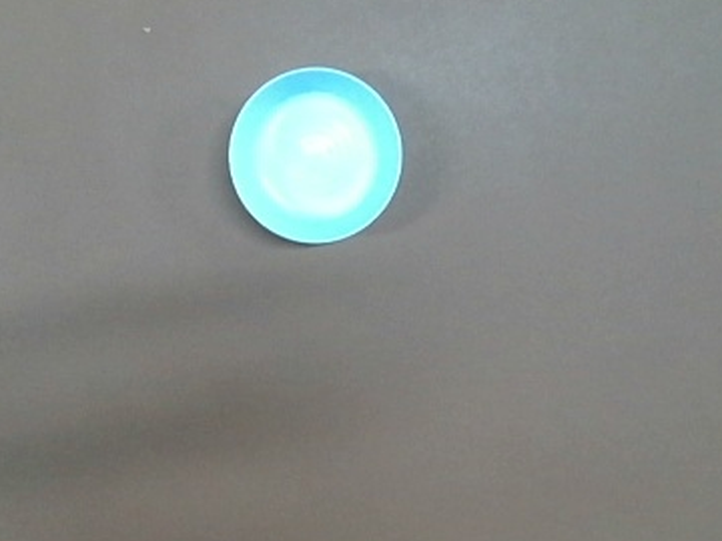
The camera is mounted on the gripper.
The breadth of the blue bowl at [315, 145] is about 12 centimeters.
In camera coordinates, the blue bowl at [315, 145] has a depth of 57 centimeters.
